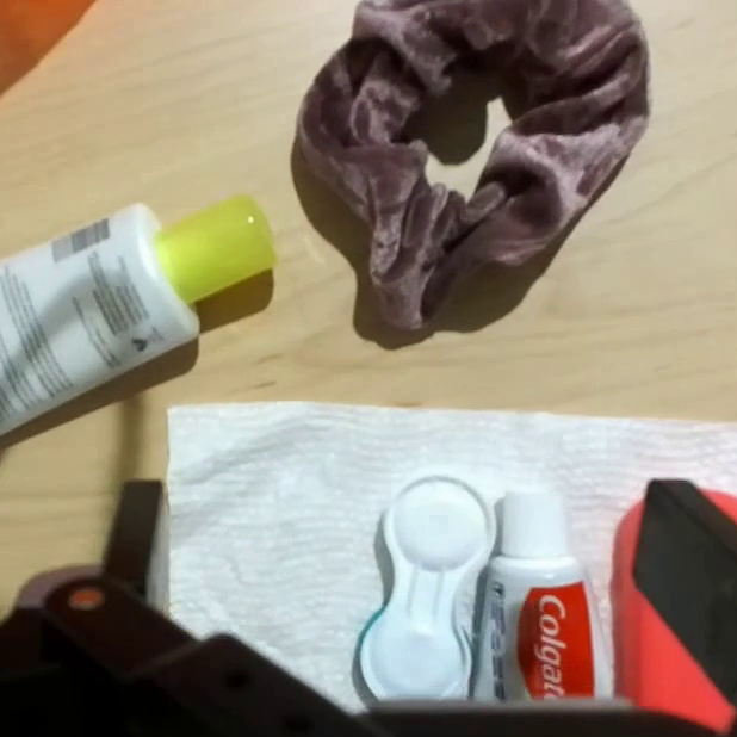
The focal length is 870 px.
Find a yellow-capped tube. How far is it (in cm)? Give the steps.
Location: (36, 338)
Opposite edges: (46, 244), (102, 384)
Apparent span = √((102 − 46)² + (384 − 244)²) = 151 px
True span ≈ 4.1 cm
Depth = focal length × true span / apparent span = 870 × 4.1 / 151 = 23.6 cm
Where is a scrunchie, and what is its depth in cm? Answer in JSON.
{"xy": [562, 168], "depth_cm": 22.1}
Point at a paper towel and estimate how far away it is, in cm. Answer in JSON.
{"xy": [270, 512], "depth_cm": 25.5}
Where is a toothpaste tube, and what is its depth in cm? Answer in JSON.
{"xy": [537, 631], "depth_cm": 23.2}
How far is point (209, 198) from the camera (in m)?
0.255
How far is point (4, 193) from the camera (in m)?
0.262
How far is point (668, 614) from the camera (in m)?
0.150
